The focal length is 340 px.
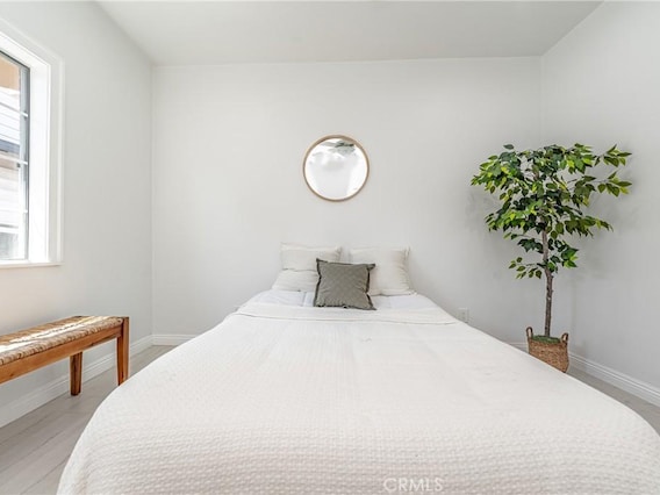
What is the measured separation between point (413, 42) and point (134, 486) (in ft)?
11.0

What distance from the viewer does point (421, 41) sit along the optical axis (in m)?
2.87

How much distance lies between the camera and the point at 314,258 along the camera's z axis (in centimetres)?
289

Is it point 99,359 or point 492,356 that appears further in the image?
point 99,359

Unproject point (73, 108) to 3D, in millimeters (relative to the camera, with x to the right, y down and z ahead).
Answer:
(-1725, -934, 2241)

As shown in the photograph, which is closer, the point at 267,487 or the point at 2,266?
the point at 267,487

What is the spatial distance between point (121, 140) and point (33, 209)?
0.98 meters

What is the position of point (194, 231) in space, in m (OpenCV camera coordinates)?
(-1.31, -0.15, 3.23)

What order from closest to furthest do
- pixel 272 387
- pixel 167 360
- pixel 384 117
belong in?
pixel 272 387 → pixel 167 360 → pixel 384 117

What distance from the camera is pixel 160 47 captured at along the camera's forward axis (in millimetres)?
2940

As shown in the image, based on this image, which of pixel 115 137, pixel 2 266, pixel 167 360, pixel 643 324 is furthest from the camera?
pixel 115 137

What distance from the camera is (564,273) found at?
2924 millimetres

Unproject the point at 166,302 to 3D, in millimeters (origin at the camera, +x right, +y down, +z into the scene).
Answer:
(-1584, 535, 3241)

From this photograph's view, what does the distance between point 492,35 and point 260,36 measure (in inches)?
75.5

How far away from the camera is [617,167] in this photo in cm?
235

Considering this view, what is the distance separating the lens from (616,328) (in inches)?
95.1

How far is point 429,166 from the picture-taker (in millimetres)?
3164

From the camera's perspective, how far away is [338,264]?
8.60 feet

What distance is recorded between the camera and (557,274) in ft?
9.79

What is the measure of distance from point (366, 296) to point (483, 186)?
63.8 inches

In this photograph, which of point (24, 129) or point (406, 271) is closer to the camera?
point (24, 129)

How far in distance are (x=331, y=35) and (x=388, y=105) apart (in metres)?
0.78

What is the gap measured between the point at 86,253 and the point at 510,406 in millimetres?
2684
